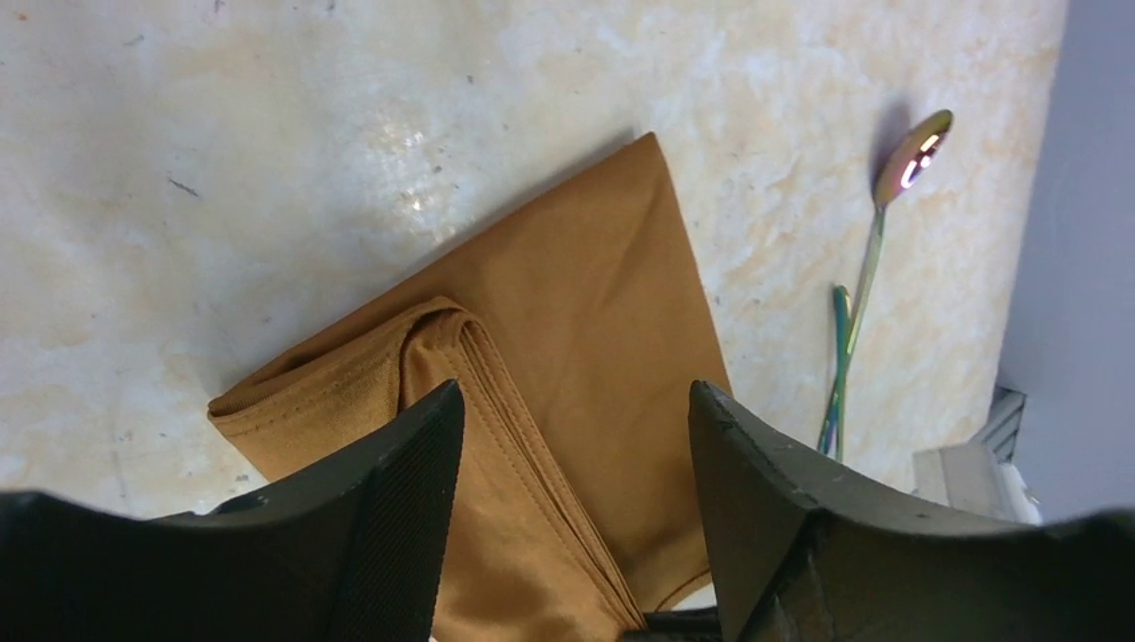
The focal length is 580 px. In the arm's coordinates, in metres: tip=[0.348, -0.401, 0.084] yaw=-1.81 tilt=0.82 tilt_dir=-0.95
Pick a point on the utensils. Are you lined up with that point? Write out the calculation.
Utensils: pixel (857, 314)
Going straight down, the gripper lands at: (483, 341)
Error right in the image: about 0.247 m
Error up in the image: about -0.031 m, ignoring height (the point only appears above the landing spot because of the viewpoint)
Image right, in the arm's axes = (cos(yaw), sin(yaw)) = (cos(-1.81), sin(-1.81)) = (-0.237, -0.972)
Image up, in the arm's axes = (-sin(yaw), cos(yaw)) = (0.972, -0.237)
Move = error right * image right + error up * image up = 0.247 * (-0.237, -0.972) + (-0.031) * (0.972, -0.237) = (-0.089, -0.233) m
Target = tip + move = (0.348, -0.401) + (-0.089, -0.233) = (0.259, -0.634) m
Distance to move = sqrt((-0.089)^2 + (-0.233)^2) = 0.249 m
Lined up (within 0.02 m)? 0.249 >= 0.02, so no
